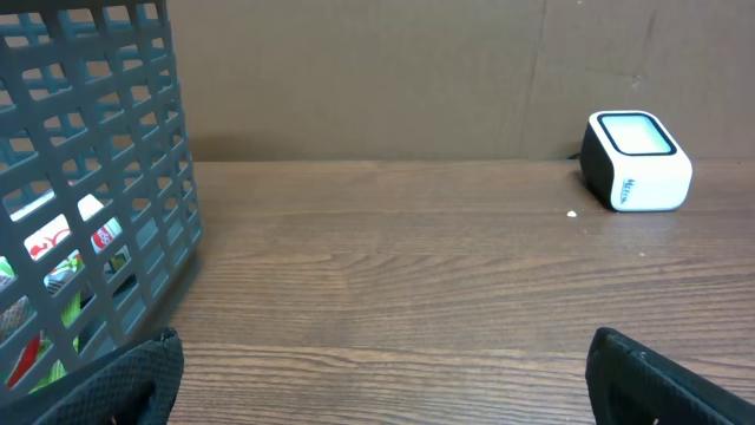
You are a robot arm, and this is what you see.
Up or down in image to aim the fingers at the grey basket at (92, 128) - up
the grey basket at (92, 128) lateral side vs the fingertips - left
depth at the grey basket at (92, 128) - 22.5 cm
